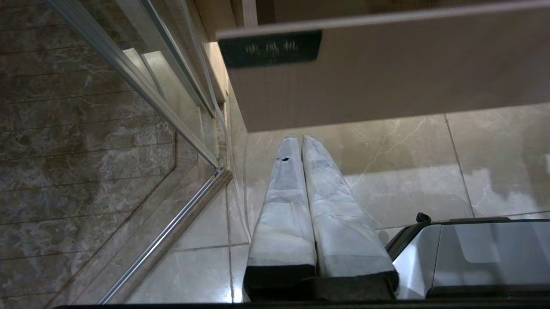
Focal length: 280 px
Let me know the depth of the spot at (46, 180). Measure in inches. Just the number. 25.3
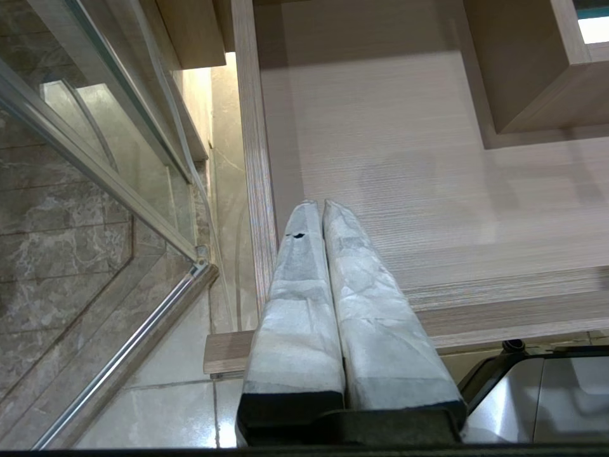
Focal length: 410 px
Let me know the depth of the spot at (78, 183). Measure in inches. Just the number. 25.5
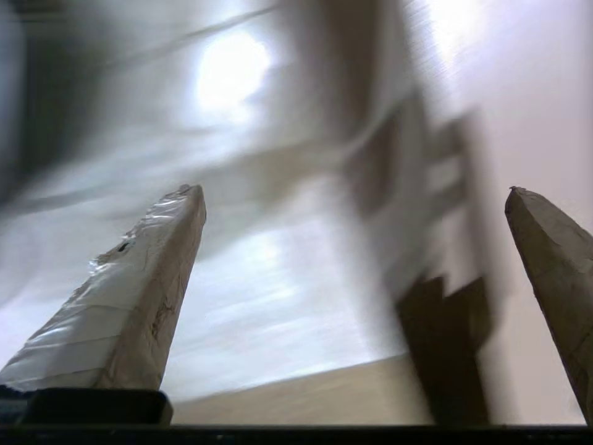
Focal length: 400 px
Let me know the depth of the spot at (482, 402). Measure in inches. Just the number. 21.4
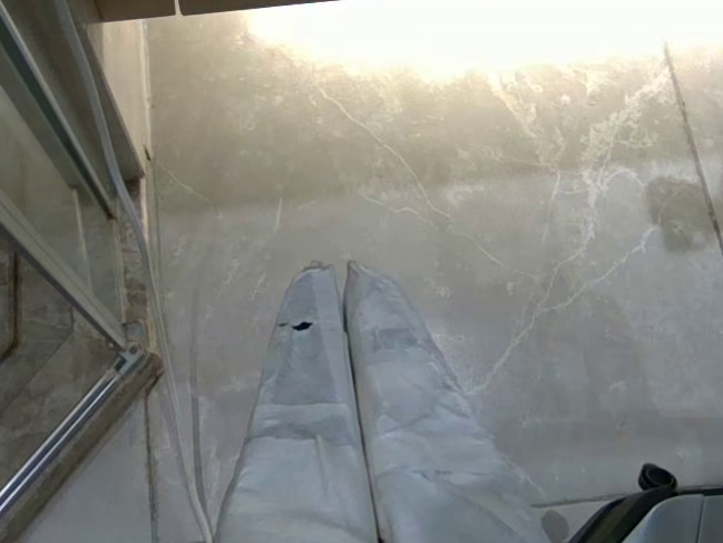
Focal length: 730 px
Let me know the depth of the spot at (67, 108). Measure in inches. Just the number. 20.5
